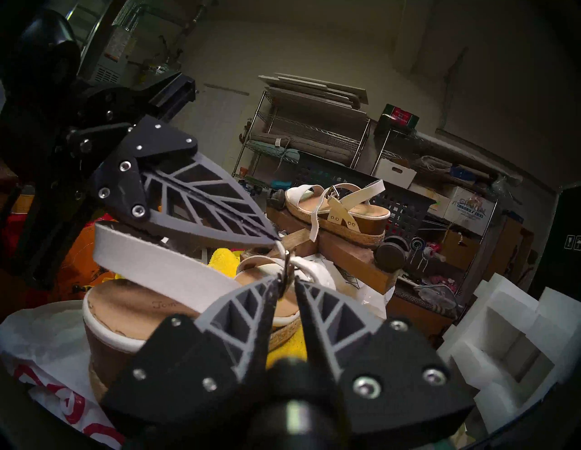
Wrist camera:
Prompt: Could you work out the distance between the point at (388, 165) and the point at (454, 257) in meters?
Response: The 3D distance between the point at (388, 165) and the point at (454, 257) comes to 1.02 meters.

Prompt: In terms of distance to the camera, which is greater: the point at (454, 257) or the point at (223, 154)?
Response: In this photo, of the point at (454, 257) and the point at (223, 154), the more distant one is the point at (223, 154).

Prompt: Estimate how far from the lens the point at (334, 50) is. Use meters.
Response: The camera sees the point at (334, 50) at a depth of 2.47 meters.

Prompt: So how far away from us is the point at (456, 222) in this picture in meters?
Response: The point at (456, 222) is at a depth of 1.83 meters.

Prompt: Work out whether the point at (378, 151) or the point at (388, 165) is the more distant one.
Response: Checking the point at (378, 151) against the point at (388, 165), the farther from the camera turns out to be the point at (378, 151).

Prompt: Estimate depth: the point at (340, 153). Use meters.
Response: The z-distance from the camera to the point at (340, 153) is 2.22 meters.

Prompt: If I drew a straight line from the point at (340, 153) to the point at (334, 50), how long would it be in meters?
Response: Measured point to point, the point at (340, 153) and the point at (334, 50) are 1.43 meters apart.

